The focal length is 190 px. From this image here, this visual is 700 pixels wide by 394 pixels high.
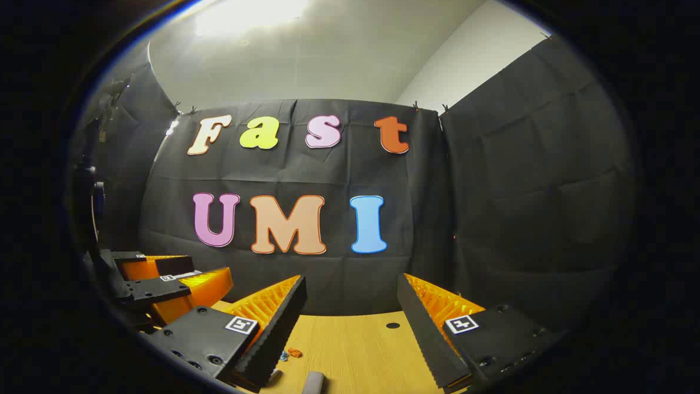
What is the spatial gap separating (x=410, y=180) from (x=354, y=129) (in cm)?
46.1

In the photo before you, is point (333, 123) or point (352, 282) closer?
point (352, 282)

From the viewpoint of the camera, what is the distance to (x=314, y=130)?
101.7cm

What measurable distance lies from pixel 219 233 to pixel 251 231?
6.62 inches

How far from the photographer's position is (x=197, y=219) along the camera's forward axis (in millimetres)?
674

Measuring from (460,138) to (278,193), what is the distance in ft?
3.75

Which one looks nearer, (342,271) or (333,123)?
(342,271)

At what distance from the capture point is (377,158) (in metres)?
1.01

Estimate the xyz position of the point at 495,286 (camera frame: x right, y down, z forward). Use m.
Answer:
(0.670, 0.473, 0.581)

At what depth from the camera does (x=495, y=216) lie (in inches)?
27.69

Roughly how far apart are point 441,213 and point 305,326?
925mm

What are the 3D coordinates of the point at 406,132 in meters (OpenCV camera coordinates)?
(0.375, -0.485, 1.155)

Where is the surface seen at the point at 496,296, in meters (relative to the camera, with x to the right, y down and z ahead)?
(0.673, 0.525, 0.549)

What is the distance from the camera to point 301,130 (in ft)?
3.24

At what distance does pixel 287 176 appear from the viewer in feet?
2.83

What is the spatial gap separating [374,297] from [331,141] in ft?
3.06

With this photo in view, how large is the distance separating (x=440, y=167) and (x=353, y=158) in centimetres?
56.1

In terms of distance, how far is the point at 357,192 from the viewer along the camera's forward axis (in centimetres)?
90.6

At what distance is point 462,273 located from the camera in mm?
804

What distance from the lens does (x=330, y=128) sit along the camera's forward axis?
1.04 m
